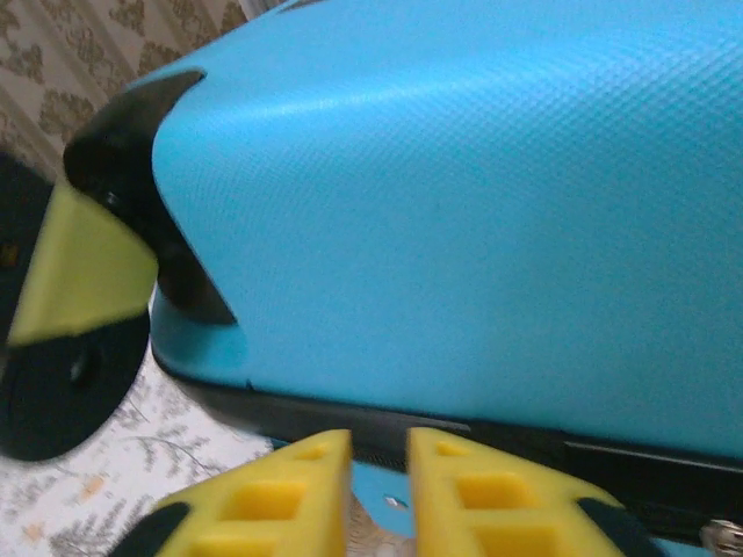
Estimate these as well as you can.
State the lateral offset of the shell at <464, 209> with respect to the gripper tips. (Unit: millimetres)
right 14mm

what's the forward distance to the wheel at <58, 395> from the fingertips along the gripper's pointing direction
(Unit: millimetres)
18mm

Relative to my gripper, is the wheel at <58, 395> on the left or the right?
left

What's the z-distance of the shell at <464, 209> from the camera? (Unit: millimetres)
76mm

